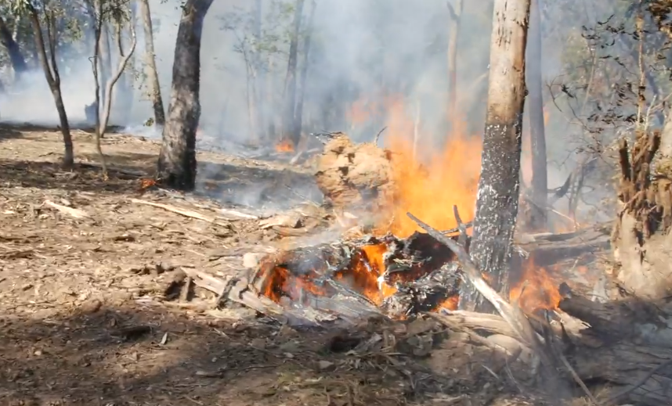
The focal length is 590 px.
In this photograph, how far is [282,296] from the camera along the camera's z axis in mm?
6266

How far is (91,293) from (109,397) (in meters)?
1.93

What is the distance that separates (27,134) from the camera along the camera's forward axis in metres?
15.8

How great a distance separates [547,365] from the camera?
4.15 m

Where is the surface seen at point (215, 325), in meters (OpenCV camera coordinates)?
(-1.02, 1.04, 5.02)

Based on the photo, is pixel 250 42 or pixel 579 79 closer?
pixel 579 79

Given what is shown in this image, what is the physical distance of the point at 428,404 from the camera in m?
3.84

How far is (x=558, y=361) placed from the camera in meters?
4.14

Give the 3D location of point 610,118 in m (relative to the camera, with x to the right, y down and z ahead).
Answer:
(3.97, -1.22, 8.59)

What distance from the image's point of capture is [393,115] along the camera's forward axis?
30812 millimetres

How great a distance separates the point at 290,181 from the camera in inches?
492

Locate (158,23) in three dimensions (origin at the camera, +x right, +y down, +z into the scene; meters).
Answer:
(-13.02, -13.17, 43.59)

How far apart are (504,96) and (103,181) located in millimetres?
7347

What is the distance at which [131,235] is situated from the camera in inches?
297

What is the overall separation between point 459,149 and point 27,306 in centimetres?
1129

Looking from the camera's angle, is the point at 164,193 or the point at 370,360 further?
the point at 164,193

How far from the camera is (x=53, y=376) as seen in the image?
403 cm

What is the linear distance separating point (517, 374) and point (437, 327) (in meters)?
0.74

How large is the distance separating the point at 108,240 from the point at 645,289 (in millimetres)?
5927

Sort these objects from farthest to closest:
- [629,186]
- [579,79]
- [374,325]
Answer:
[579,79] → [629,186] → [374,325]

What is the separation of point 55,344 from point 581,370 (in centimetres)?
385

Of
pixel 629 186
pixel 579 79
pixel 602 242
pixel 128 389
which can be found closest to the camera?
pixel 128 389

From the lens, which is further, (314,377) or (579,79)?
(579,79)
